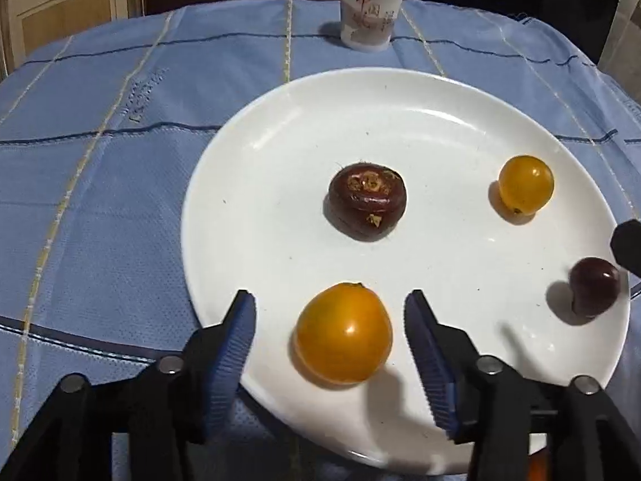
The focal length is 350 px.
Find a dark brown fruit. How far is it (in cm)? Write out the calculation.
Position in the image: (366, 201)
Opposite edges: (328, 188), (403, 213)
Span in pixels = √((403 − 328)² + (213 − 188)²) = 79 px
Physical span ≈ 4.1 cm
Distance from the camera = focal length × physical span / span in pixels = 350 × 4.1 / 79 = 18.2 cm
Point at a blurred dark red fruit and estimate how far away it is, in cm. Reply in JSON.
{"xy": [594, 287], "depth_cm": 13.8}
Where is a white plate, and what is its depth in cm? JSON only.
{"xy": [391, 113], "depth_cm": 24.5}
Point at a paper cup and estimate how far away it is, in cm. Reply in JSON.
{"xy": [371, 7], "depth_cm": 28.9}
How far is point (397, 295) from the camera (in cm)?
16.7
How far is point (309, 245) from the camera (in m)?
0.180
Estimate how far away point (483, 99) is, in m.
0.238
